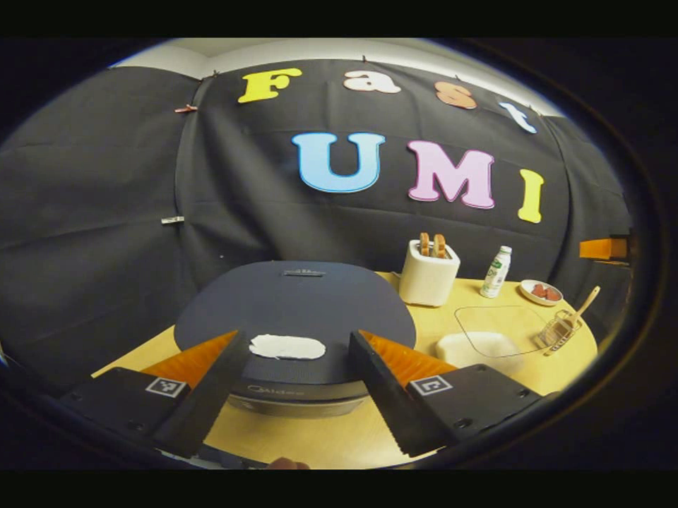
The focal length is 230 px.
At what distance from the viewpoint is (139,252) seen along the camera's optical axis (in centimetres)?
64.9

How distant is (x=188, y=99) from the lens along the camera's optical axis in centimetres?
63.6

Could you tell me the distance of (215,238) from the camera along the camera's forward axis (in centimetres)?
91.3

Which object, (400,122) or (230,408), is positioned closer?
(230,408)

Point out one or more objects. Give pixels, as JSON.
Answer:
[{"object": "rice cooker", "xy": [294, 314]}]

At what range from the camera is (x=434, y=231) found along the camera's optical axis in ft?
2.72

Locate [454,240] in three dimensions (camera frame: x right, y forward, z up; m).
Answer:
(0.471, 0.827, 0.063)

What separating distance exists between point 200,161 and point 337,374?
1041mm

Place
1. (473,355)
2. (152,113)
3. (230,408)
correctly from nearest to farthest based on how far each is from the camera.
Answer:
(230,408) → (473,355) → (152,113)

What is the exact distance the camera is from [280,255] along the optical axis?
35.87 inches

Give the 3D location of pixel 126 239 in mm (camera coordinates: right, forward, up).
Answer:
(-806, 579, 71)

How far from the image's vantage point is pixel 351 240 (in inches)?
34.41

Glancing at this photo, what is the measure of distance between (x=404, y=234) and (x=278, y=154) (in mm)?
592

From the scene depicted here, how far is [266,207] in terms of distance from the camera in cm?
82.9

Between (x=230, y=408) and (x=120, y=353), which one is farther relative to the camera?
(x=120, y=353)

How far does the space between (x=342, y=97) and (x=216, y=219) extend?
0.79 m

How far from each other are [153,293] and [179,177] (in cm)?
61.7

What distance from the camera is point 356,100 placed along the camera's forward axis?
2.166 feet
